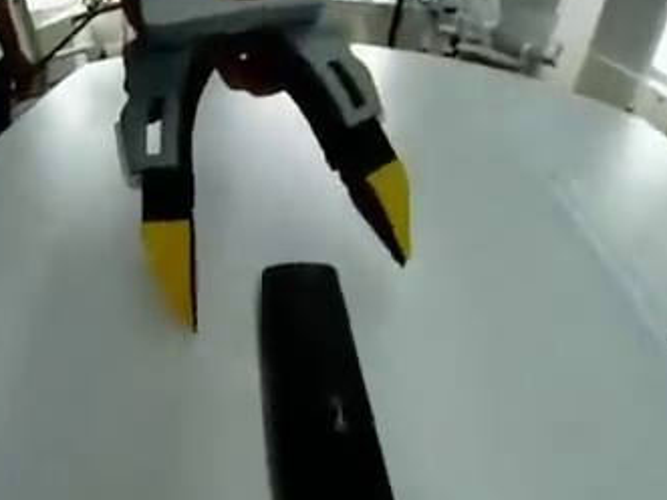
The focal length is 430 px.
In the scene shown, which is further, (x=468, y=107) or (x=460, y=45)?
(x=460, y=45)

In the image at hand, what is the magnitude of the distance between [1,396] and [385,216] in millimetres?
203

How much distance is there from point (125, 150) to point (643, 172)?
584 millimetres

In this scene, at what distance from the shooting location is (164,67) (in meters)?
0.167

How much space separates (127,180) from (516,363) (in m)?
0.202

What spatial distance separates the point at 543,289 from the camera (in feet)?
0.773

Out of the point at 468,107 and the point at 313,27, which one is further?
the point at 468,107

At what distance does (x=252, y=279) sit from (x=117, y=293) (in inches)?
2.91

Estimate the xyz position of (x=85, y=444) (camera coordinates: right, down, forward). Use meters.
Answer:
(-0.104, 0.072, 0.140)

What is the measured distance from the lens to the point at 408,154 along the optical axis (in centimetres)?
35.5

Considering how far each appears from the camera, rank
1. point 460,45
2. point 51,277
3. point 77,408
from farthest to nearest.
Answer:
point 460,45 → point 51,277 → point 77,408

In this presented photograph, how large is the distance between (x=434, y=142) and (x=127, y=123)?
28.2 centimetres

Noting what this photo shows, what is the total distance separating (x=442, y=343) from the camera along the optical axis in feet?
0.639

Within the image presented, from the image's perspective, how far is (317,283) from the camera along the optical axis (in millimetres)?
203

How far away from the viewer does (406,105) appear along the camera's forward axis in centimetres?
45.7

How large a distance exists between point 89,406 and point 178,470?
5.3 centimetres

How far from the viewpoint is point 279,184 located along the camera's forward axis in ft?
0.967

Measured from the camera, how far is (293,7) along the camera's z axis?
16.0 centimetres

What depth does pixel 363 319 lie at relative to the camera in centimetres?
20.2

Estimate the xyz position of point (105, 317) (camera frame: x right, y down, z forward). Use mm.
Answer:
(-115, 28, 192)

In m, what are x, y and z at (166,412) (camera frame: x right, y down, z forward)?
(-0.070, 0.062, 0.155)

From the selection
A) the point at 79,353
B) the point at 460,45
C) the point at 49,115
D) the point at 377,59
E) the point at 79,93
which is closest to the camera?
the point at 79,353
